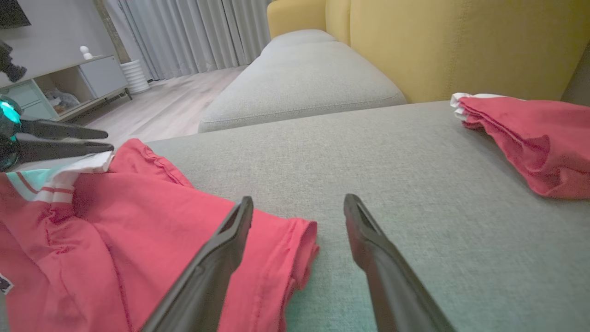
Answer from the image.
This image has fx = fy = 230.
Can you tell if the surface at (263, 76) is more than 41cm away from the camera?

yes

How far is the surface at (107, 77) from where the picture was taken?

228cm

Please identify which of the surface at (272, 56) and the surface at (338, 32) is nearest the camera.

the surface at (272, 56)

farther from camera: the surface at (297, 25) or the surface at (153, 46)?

the surface at (153, 46)

